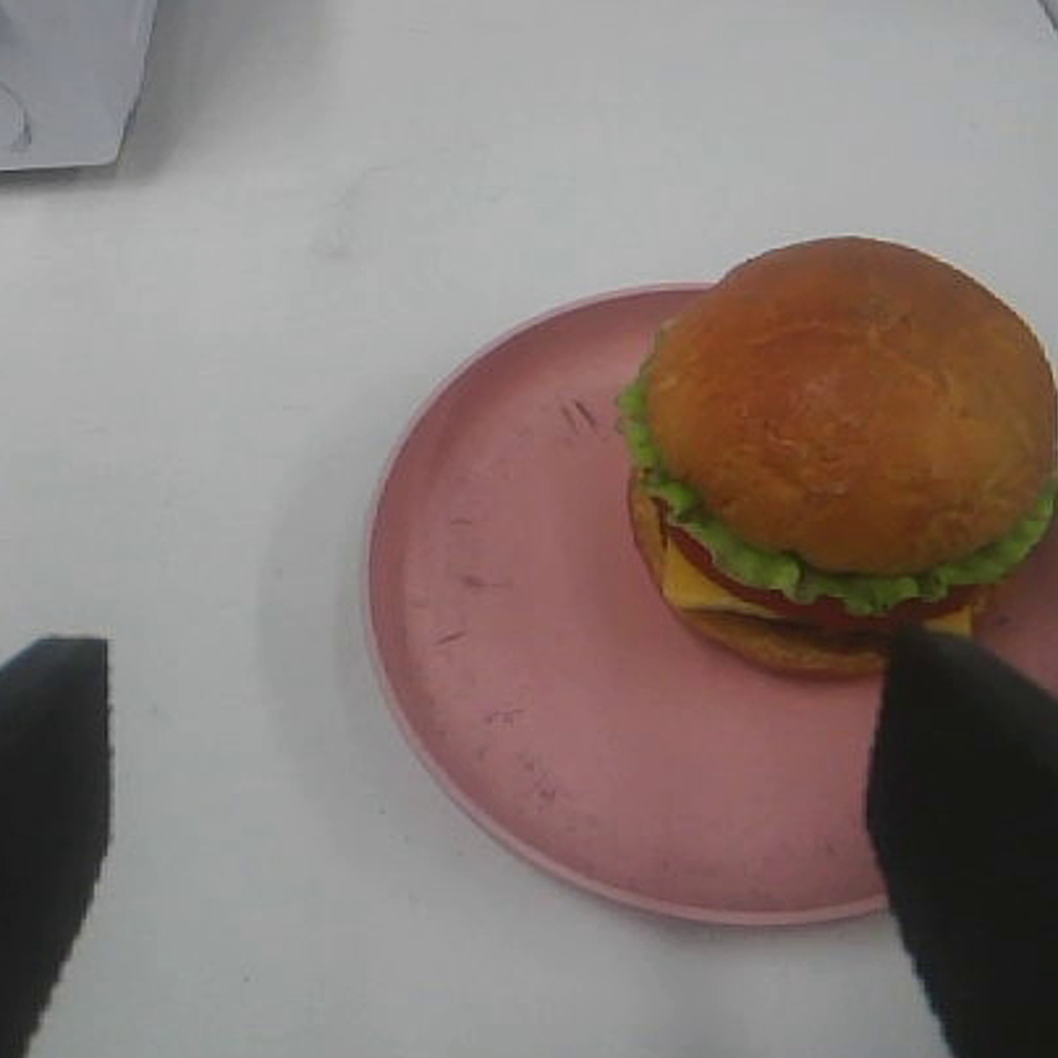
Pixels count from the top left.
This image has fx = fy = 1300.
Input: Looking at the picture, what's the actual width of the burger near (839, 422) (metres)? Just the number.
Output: 0.108
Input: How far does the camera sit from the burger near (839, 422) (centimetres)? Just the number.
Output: 31.9
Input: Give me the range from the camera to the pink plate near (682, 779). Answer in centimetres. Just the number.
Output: 35.6
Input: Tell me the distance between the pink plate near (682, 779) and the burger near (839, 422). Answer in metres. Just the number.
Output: 0.109
